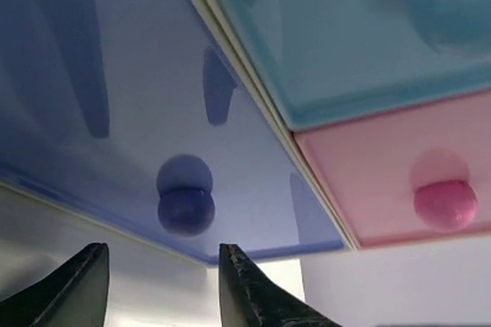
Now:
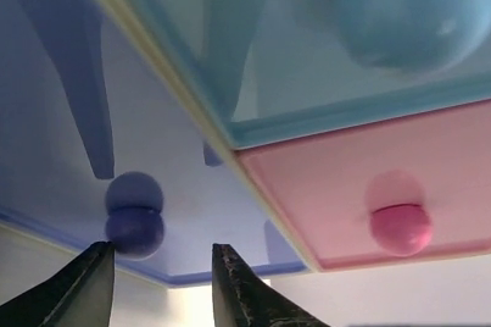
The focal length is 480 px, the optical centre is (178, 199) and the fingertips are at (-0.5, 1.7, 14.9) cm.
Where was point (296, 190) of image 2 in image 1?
[343, 170]
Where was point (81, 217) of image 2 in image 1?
[133, 199]
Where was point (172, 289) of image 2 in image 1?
[211, 269]
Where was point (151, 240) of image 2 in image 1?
[201, 220]
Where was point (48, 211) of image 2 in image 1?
[100, 194]
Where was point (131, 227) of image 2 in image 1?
[182, 207]
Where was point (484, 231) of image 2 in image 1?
out of view
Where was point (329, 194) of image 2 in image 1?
[377, 173]
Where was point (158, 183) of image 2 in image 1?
[208, 165]
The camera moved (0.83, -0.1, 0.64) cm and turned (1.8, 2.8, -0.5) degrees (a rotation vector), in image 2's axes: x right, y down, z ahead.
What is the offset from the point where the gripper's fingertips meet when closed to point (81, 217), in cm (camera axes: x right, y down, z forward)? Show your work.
Same point in image 1: (133, 199)
Lens distortion: small
Without the rotation = (133, 199) rotated by (-1.8, -2.8, 0.5) degrees = (109, 214)
Disparity in x = 109 - 81 = 28 px
Pixels from centre = 109 - 178 = -69 px
Depth = (focal length × move right - pixels from centre × move ahead) / disparity = (480 × 0.83 - (-69) × 0.64) / 28 = (398.4 - (-44.16)) / 28 = 442.56 / 28 = 15.8 cm
Right of the camera = (x - centre x) × depth / focal length = (81 - 178) × 15.8 / 480 = -3.2 cm
Down from the camera = (y - centre y) × depth / focal length = (217 - 199) × 15.8 / 480 = 0.6 cm
From the fingertips = (right, down, depth) - fingertips = (-3.2, 0.6, 15.8) - (-0.5, 1.7, 14.9) = (-2.7, -1.1, 0.9) cm
Would the fingertips close on that exact spot? maybe
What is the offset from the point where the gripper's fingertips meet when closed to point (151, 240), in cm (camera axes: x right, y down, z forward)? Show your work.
Same point in image 1: (201, 220)
Lens distortion: small
Without the rotation = (201, 220) rotated by (-1.8, -2.8, 0.5) degrees = (177, 235)
Disparity in x = 177 - 151 = 26 px
Pixels from centre = 177 - 178 = -1 px
Depth = (focal length × move right - pixels from centre × move ahead) / disparity = (480 × 0.83 - (-1) × 0.64) / 26 = (398.4 - (-0.64)) / 26 = 399.04 / 26 = 15.3 cm
Right of the camera = (x - centre x) × depth / focal length = (151 - 178) × 15.3 / 480 = -0.9 cm
Down from the camera = (y - centre y) × depth / focal length = (240 - 199) × 15.3 / 480 = 1.3 cm
From the fingertips = (right, down, depth) - fingertips = (-0.9, 1.3, 15.3) - (-0.5, 1.7, 14.9) = (-0.4, -0.4, 0.4) cm
Would the fingertips close on that exact spot? maybe
